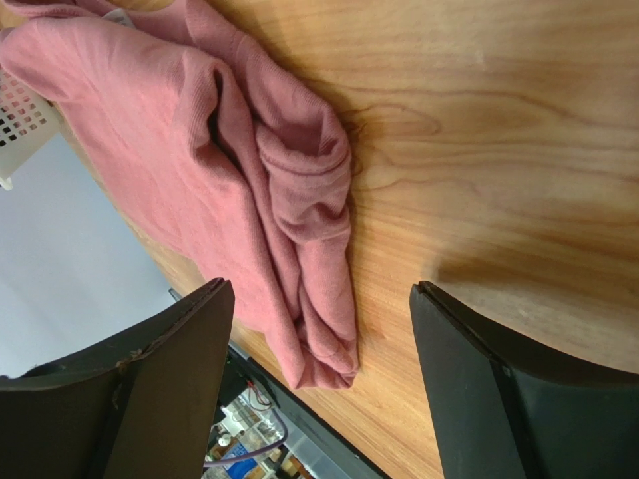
**Question:** What's the distance from my viewpoint to the spot at (291,376)? Use millimeters. Roughly is fine. Number only.
**Answer:** 243

**Question:** What's the distance from my viewpoint to the spot at (209,362)? Use millimeters. Roughly is fine. Number only.
**Answer:** 124

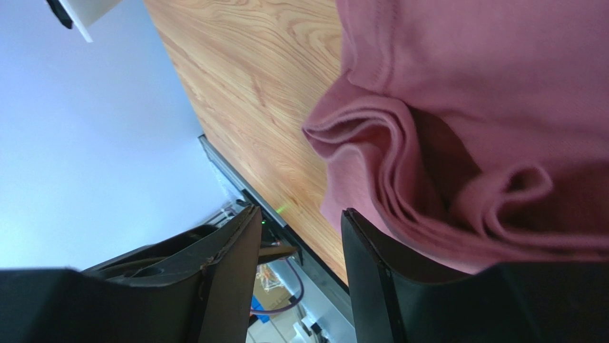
**Question:** What's the distance from my viewpoint to the spot at (262,149)? Use millimeters. Roughly is fine. Number only.
**Answer:** 417

**Question:** What's the distance from my viewpoint to the spot at (243,174)? Use millimeters. Roughly is fine. Number only.
**Answer:** 613

